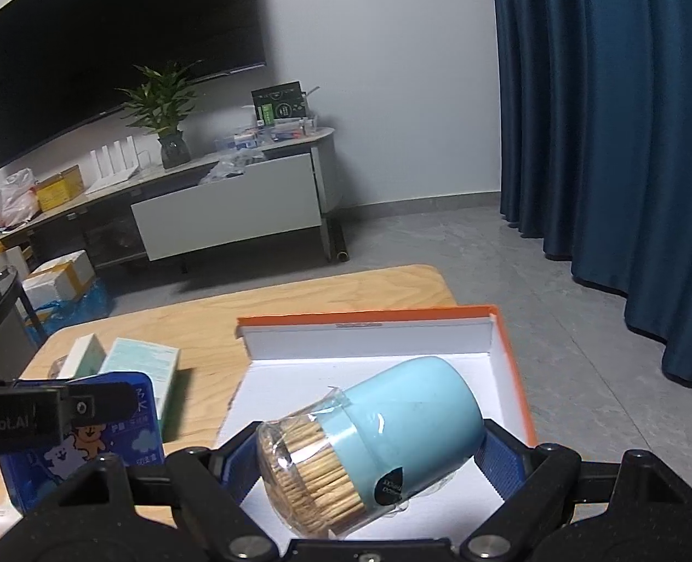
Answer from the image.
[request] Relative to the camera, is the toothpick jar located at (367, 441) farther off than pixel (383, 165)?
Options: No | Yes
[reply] No
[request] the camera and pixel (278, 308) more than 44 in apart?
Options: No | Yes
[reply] No
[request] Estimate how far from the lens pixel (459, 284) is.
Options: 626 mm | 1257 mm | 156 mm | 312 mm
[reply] 1257 mm
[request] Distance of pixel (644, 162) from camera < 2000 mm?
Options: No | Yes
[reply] Yes
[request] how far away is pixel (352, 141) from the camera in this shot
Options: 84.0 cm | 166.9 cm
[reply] 166.9 cm
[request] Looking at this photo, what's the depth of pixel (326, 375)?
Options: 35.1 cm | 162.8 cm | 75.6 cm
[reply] 35.1 cm
